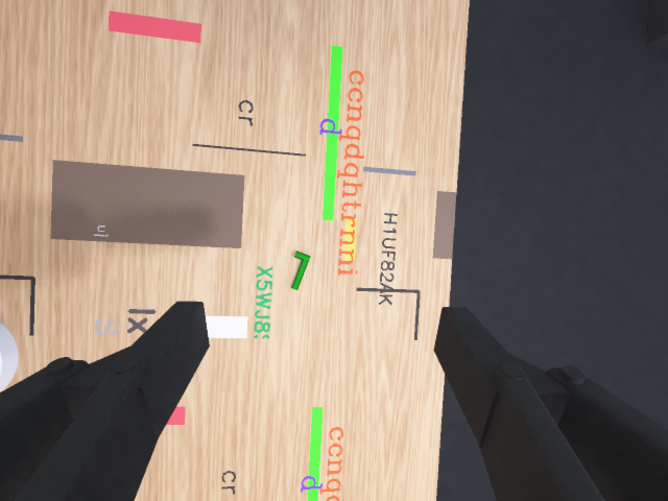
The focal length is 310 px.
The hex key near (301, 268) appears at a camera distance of 327 millimeters.
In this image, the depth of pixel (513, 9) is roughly 1133 millimeters.
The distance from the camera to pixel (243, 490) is 334 millimeters.
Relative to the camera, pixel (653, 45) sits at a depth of 1206 millimeters.
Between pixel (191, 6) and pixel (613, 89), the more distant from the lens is pixel (613, 89).
